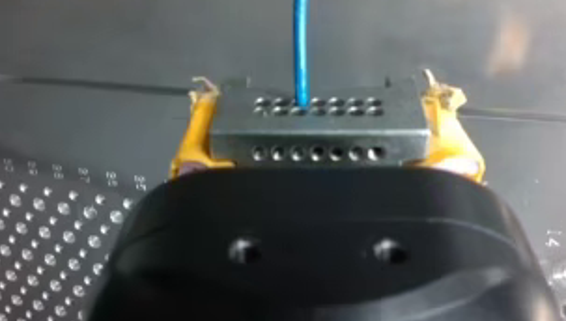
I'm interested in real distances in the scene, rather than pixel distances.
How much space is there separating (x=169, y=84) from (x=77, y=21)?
0.202 ft

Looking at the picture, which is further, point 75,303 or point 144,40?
point 75,303

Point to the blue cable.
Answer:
(299, 27)

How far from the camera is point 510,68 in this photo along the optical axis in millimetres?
230

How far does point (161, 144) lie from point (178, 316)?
24.9 centimetres

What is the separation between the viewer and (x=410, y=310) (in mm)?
68

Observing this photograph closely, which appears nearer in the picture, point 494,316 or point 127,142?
point 494,316

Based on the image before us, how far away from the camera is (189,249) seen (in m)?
0.078

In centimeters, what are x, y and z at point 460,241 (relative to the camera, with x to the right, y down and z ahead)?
(2.5, 1.1, 7.8)

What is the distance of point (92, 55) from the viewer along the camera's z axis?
1.016 ft

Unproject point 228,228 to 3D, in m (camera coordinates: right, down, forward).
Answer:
(-0.008, 0.010, 0.081)

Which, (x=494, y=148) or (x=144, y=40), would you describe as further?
(x=144, y=40)

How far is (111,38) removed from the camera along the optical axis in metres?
0.302

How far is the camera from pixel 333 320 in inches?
2.63

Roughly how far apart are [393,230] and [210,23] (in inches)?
8.54

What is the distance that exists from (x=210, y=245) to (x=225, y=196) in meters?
0.012

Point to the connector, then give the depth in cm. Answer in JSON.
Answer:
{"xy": [320, 122], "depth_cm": 12.2}

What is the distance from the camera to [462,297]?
0.071 m

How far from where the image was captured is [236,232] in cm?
8.1
